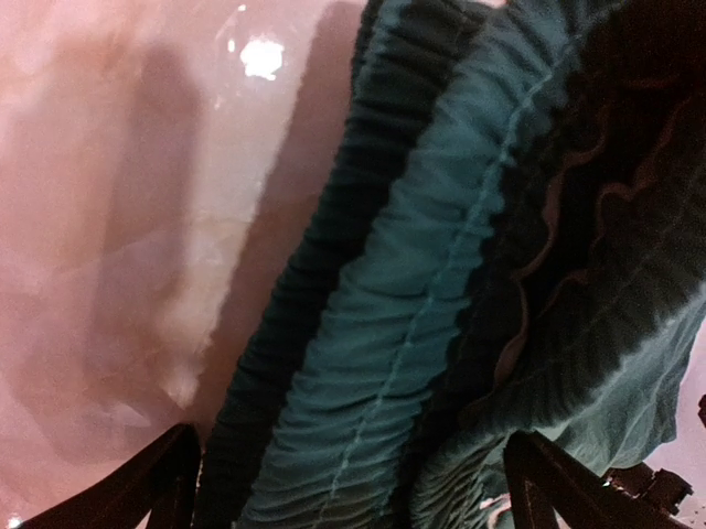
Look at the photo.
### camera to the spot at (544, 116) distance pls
about 7.7 cm

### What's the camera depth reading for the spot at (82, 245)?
about 6.7 cm

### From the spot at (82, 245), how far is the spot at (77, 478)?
about 8.4 cm

